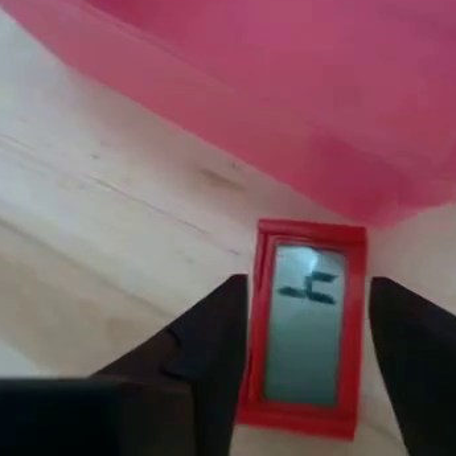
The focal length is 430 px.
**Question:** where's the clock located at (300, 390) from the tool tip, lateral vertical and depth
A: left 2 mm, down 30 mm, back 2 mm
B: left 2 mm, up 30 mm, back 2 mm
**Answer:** A

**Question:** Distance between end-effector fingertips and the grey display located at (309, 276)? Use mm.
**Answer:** 19 mm

